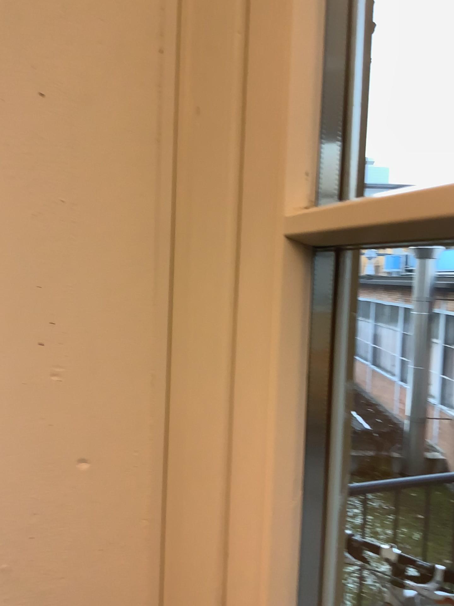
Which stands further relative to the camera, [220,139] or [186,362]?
[186,362]

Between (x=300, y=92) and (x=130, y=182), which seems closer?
(x=300, y=92)

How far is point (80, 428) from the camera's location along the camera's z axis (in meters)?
0.59

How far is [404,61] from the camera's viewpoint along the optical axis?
0.75 metres

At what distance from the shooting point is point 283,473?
0.41 meters

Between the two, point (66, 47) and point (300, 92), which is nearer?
point (300, 92)

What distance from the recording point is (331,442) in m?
0.44

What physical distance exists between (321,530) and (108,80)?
525 mm

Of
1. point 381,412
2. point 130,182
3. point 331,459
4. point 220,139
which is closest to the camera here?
point 331,459

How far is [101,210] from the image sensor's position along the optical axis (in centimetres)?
59

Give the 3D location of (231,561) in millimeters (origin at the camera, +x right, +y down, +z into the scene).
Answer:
(5, 248, 472)

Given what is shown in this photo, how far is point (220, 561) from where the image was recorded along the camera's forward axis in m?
0.49

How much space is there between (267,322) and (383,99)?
0.49m

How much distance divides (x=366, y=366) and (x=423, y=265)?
0.60ft

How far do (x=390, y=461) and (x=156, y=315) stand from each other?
444 mm

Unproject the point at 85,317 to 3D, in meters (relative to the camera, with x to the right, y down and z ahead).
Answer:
(-0.16, 0.02, 0.59)

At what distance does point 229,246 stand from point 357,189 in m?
0.13

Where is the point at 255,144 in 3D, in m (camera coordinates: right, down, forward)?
(0.03, -0.14, 0.45)

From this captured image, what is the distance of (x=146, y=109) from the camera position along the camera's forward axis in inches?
23.9

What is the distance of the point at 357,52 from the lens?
574 mm

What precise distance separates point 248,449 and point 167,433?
0.64 ft

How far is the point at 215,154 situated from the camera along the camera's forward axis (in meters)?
0.51

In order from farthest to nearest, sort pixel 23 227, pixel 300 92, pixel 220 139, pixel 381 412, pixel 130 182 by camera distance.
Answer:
1. pixel 381 412
2. pixel 130 182
3. pixel 23 227
4. pixel 220 139
5. pixel 300 92
